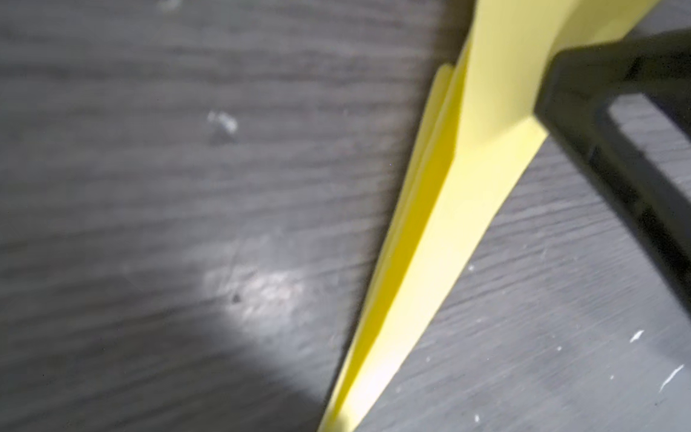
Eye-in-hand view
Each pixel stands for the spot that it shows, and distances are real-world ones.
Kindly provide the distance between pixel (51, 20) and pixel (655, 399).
348 mm.
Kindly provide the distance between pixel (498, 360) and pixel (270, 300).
86 mm.
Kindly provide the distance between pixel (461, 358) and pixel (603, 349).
102 mm.
